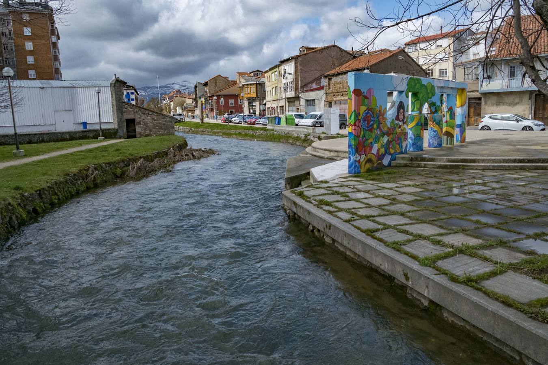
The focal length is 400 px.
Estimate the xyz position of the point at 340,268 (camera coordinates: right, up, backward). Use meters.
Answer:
(0.94, -1.22, -5.66)

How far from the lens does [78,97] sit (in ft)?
105

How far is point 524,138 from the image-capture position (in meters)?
16.4

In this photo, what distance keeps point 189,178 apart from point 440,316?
11856 millimetres

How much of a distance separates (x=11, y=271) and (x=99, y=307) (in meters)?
2.28

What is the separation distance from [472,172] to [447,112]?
15.7ft

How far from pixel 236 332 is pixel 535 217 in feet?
14.9

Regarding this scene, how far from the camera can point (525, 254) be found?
4348 mm

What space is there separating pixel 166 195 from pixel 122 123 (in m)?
22.9

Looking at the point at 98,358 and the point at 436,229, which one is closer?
the point at 98,358

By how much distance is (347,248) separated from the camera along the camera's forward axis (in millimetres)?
5902

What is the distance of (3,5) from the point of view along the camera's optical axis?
26.1 feet

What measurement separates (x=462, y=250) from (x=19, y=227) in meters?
8.57

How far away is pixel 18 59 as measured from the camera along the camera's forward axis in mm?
57969

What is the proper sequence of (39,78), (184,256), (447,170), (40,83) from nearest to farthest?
(184,256)
(447,170)
(40,83)
(39,78)

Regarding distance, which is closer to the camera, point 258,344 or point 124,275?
point 258,344

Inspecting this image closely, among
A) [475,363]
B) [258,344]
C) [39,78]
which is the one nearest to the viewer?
[475,363]

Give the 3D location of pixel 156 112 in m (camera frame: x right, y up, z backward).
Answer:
(-9.96, 5.92, -34.06)

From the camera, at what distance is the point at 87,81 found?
3416 centimetres

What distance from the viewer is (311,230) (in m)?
7.33

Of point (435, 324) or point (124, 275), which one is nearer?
point (435, 324)

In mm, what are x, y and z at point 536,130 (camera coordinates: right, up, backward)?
(15906, 3161, -24281)

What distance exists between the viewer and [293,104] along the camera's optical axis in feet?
176
